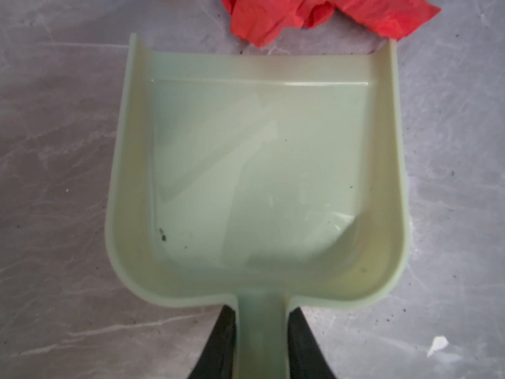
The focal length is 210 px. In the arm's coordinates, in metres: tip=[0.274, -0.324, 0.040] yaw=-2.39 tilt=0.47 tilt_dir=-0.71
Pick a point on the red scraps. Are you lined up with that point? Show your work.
Red scraps: pixel (270, 20)
Going straight down, the gripper lands at: (259, 308)
Error right in the image ~ 0.005 m
Error up in the image ~ 0.123 m
Image right, in the arm's axes = (cos(yaw), sin(yaw)) = (cos(-2.39), sin(-2.39)) = (-0.731, -0.683)
Image up, in the arm's axes = (-sin(yaw), cos(yaw)) = (0.683, -0.731)
Move = error right * image right + error up * image up = 0.005 * (-0.731, -0.683) + 0.123 * (0.683, -0.731) = (0.080, -0.093) m
New position = tip + move = (0.274, -0.324) + (0.080, -0.093) = (0.354, -0.417) m
Length of the move = sqrt(0.080**2 + (-0.093)**2) = 0.123 m
Lined up (within 0.02 m)? 0.123 >= 0.02, so no
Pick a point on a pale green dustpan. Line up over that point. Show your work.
Pale green dustpan: pixel (253, 164)
Going straight down, the gripper lands at: (259, 308)
Error right in the image ~ -0.003 m
Error up in the image ~ 0.061 m
Image right, in the arm's axes = (cos(yaw), sin(yaw)) = (cos(-2.39), sin(-2.39)) = (-0.731, -0.683)
Image up, in the arm's axes = (-sin(yaw), cos(yaw)) = (0.683, -0.731)
Move = error right * image right + error up * image up = -0.003 * (-0.731, -0.683) + 0.061 * (0.683, -0.731) = (0.044, -0.043) m
New position = tip + move = (0.274, -0.324) + (0.044, -0.043) = (0.318, -0.367) m
Length of the move = sqrt(0.044**2 + (-0.043)**2) = 0.062 m
Lined up before moving (within 0.02 m)? 0.062 >= 0.02, so no
